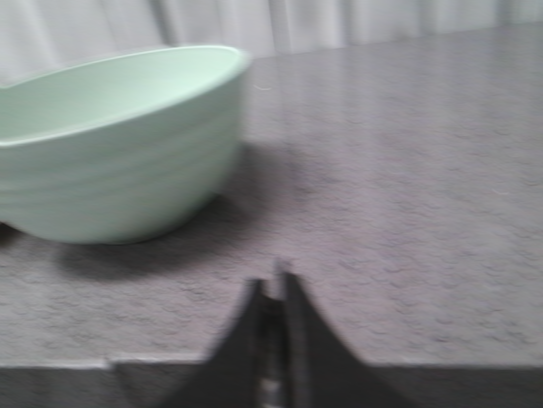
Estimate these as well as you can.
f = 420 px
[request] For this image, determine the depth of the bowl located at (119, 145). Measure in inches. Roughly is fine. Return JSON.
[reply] {"answer_in": 8}
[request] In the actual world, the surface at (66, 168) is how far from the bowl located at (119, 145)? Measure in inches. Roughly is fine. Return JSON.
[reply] {"answer_in": 1}
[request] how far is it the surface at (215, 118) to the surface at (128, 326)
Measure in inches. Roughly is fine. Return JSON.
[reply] {"answer_in": 5}
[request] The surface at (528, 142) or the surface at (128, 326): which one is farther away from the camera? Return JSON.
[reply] {"answer": "surface at (528, 142)"}
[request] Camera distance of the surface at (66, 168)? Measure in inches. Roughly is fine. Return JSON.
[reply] {"answer_in": 8}
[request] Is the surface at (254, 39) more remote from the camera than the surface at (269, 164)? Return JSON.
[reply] {"answer": true}
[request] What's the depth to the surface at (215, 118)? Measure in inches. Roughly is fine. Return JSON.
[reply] {"answer_in": 9}
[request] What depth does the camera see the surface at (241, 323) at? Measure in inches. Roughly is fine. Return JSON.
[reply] {"answer_in": 3}
